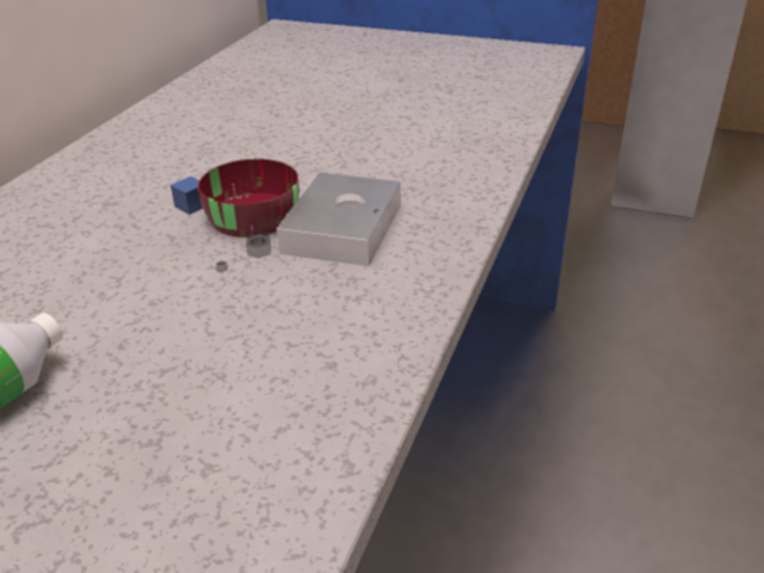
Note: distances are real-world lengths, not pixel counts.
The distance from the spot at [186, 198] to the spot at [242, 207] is 104 millimeters.
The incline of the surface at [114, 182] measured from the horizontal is 0°.
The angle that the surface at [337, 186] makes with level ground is 0°.
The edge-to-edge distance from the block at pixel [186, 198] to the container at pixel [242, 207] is 5 millimeters.
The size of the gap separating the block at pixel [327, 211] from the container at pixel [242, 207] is 5 millimeters.
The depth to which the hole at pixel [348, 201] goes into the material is 8 millimeters.
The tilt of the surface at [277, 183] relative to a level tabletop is 79°.
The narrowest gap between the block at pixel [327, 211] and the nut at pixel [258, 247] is 10 millimeters.
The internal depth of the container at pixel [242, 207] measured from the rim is 45 millimeters.
